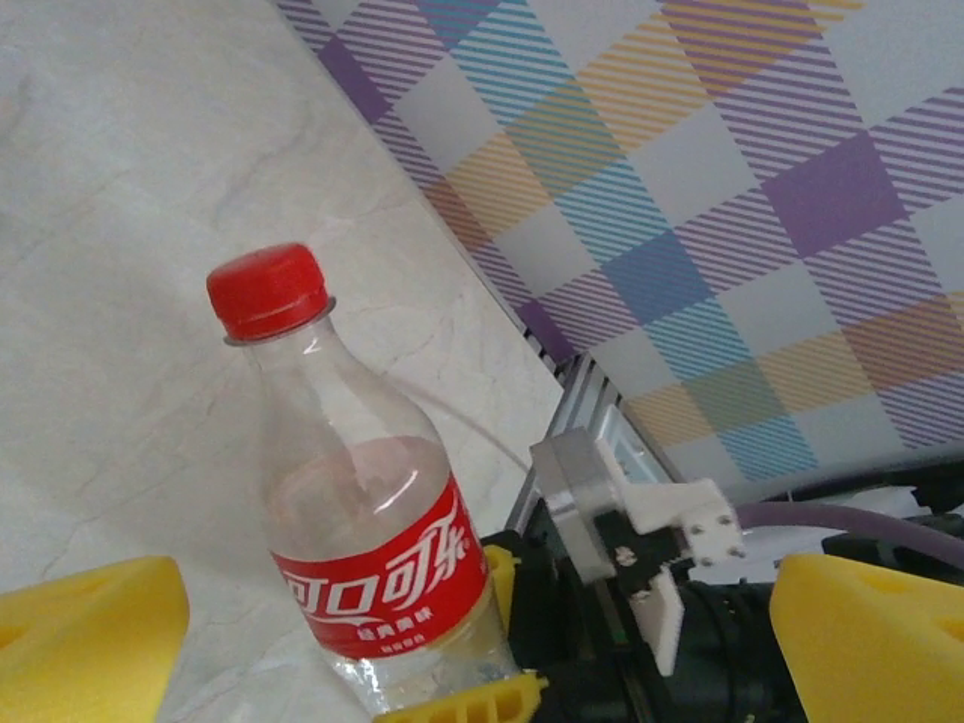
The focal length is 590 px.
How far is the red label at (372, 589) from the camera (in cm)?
18.3
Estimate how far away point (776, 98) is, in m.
0.49
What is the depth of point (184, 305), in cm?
37.4
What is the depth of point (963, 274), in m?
0.52
